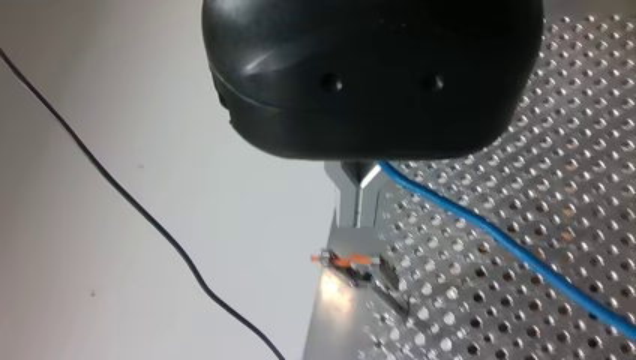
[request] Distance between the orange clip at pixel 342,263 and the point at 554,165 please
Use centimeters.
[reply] 23.8
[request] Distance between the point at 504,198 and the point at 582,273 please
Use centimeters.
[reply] 8.0
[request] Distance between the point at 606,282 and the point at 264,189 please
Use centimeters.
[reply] 30.6
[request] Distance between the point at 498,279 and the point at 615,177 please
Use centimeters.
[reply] 12.4
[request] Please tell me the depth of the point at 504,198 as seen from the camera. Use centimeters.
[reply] 37.9
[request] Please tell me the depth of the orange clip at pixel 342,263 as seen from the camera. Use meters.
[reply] 0.235
